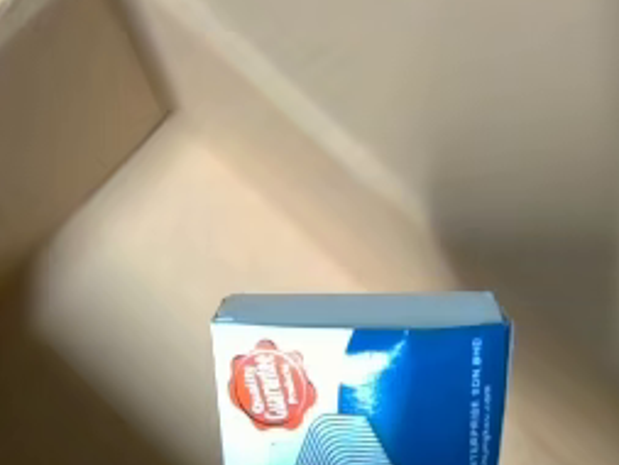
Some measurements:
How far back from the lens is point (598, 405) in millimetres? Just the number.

167

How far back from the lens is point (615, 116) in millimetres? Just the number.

172

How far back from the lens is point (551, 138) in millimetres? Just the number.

168

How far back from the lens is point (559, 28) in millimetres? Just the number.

178

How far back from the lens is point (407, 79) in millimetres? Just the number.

168

